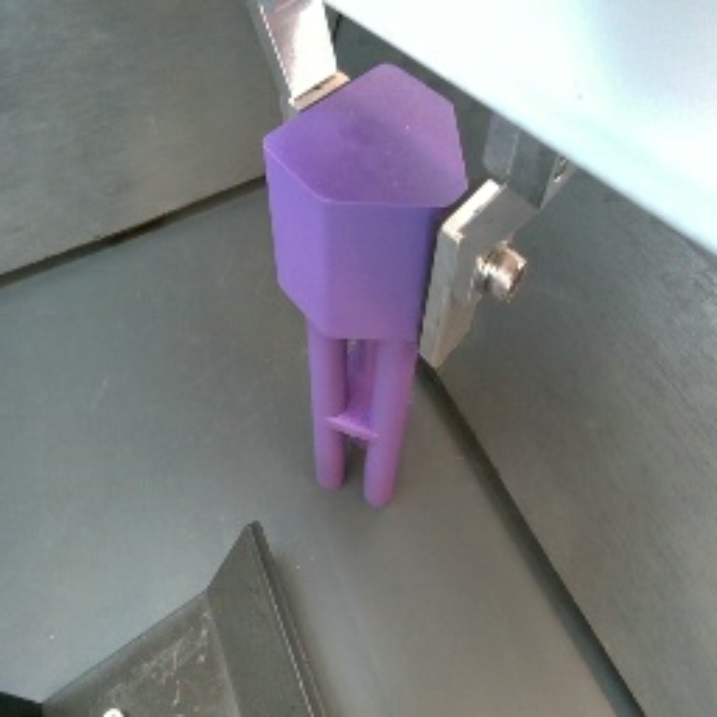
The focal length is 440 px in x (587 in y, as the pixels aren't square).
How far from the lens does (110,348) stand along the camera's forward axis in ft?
0.887

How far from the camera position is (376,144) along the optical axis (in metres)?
0.129

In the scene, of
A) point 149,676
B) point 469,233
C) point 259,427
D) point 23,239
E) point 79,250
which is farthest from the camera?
point 79,250

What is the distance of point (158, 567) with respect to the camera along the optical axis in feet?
0.700

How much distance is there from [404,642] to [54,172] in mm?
305

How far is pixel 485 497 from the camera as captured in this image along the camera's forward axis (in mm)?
237

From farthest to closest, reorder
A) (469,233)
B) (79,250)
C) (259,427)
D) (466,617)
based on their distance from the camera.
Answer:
1. (79,250)
2. (259,427)
3. (466,617)
4. (469,233)

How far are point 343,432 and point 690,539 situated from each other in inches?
5.91

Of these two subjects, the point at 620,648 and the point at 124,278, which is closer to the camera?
the point at 620,648

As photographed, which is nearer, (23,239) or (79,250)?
(23,239)

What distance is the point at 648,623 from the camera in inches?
7.31

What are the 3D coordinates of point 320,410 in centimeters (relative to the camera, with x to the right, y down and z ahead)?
(-1.3, 1.6, 19.4)

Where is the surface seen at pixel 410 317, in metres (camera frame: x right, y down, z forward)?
(0.019, -0.011, 0.142)

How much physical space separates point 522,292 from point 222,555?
0.185 meters

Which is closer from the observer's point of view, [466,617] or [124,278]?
[466,617]

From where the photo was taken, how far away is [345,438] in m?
0.210

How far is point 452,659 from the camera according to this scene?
20.0 centimetres

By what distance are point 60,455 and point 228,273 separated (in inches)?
5.13

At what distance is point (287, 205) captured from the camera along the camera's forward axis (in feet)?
0.425

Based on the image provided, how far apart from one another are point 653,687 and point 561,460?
77mm

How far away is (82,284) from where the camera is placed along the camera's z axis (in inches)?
11.54

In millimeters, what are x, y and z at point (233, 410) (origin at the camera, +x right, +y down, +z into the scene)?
(-67, 21, 255)

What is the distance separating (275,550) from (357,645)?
0.052m
